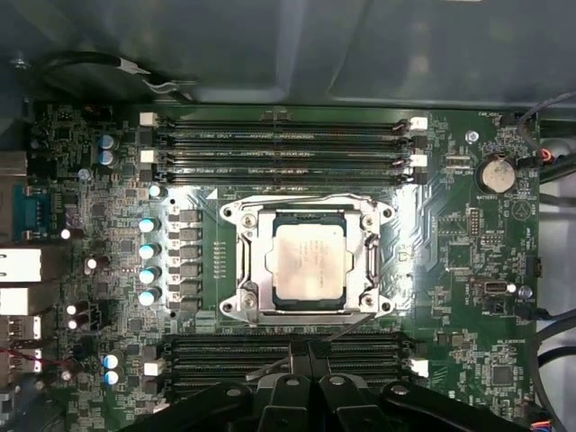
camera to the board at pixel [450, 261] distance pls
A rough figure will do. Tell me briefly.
Roughly 8 inches.

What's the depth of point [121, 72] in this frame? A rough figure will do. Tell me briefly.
7 inches from the camera.

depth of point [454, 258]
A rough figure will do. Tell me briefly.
Looks like 8 inches.

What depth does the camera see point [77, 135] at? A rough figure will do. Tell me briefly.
Approximately 8 inches.

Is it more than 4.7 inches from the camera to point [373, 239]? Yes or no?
yes

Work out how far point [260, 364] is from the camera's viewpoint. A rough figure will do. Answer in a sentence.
I'd estimate 8 inches.

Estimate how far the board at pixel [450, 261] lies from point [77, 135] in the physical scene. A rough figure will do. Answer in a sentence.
The distance is about 9 inches.

